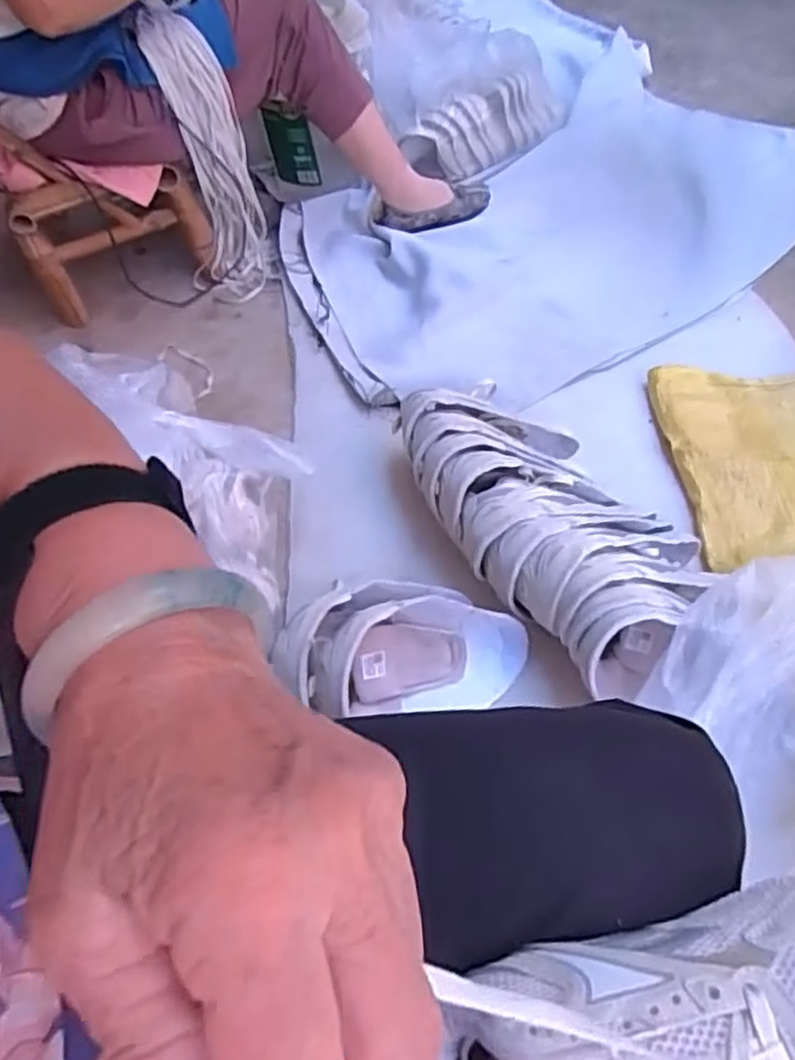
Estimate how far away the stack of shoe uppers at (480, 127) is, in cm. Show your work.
Edges: (414, 166), (552, 92)
True size ≈ 31.0 cm
Size in pixels = √((552 - 414)² + (166 - 92)²) = 157 px
Focal length ≈ 740 px
Distance = focal length · true size / size in pixels = 740 · 31.0 / 157 = 146.1 cm
